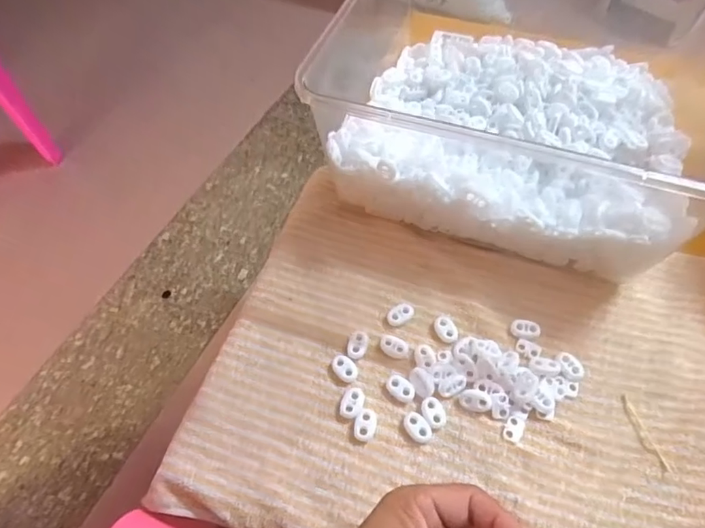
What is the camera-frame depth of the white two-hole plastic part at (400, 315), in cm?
39.6
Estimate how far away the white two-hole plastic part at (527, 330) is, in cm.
38.8
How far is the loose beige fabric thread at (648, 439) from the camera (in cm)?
34.8
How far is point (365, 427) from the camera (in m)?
0.348
